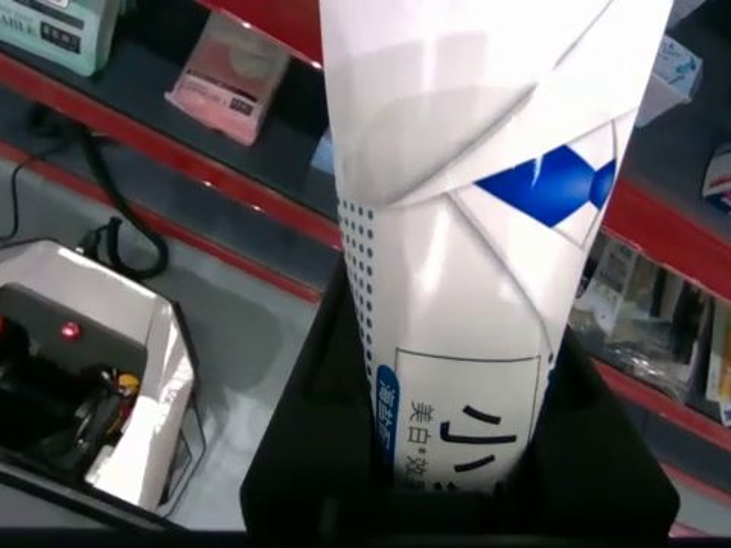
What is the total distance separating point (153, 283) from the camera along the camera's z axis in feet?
3.741

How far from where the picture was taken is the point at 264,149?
2.285 ft

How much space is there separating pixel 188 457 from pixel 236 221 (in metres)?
0.542

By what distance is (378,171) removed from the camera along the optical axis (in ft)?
0.202

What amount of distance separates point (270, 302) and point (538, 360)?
1.136 m

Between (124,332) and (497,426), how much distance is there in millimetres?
953

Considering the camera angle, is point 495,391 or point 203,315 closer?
point 495,391

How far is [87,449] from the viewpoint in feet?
2.983

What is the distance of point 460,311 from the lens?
6.4 cm

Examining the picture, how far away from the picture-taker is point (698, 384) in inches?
31.30

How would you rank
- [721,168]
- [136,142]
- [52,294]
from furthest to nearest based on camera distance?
[52,294] → [136,142] → [721,168]

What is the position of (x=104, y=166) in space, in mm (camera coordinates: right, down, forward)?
(-545, -222, 1047)

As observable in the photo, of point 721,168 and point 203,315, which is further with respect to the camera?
point 203,315

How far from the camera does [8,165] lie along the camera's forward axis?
3.629 ft

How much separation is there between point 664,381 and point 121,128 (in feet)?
2.934

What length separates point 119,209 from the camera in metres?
1.058

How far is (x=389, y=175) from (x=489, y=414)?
0.121ft

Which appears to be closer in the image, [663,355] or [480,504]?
[480,504]

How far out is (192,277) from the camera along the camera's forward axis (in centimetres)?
115.3

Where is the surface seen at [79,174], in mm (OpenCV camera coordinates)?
(-593, -206, 1045)

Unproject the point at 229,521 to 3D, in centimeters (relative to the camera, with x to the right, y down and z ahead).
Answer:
(-31.2, 56.0, 113.4)

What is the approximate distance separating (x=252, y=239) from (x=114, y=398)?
0.405 m

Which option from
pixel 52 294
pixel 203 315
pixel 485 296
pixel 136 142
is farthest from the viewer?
pixel 203 315
